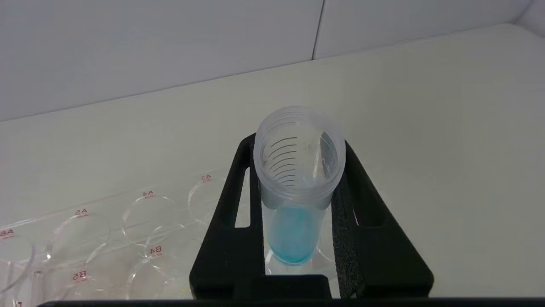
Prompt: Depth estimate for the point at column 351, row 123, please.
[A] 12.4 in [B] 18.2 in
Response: [A]

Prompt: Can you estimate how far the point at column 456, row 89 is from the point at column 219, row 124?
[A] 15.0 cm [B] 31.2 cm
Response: [B]

